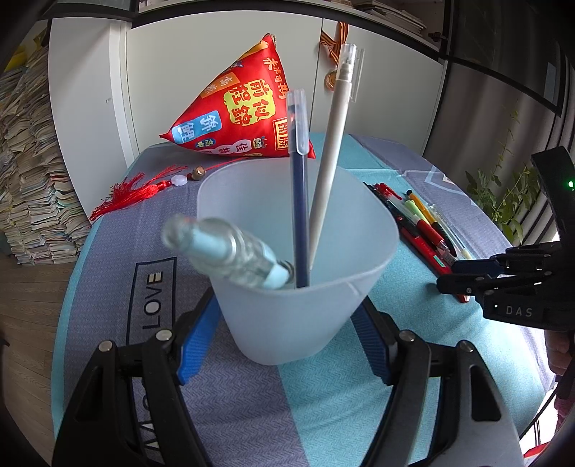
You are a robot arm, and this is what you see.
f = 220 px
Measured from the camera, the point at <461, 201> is 294 mm away.
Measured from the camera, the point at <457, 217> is 256 mm away.
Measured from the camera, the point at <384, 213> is 78 mm away.
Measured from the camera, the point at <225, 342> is 122 mm away.
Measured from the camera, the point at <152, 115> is 450 mm away.
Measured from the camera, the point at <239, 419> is 87 mm away.
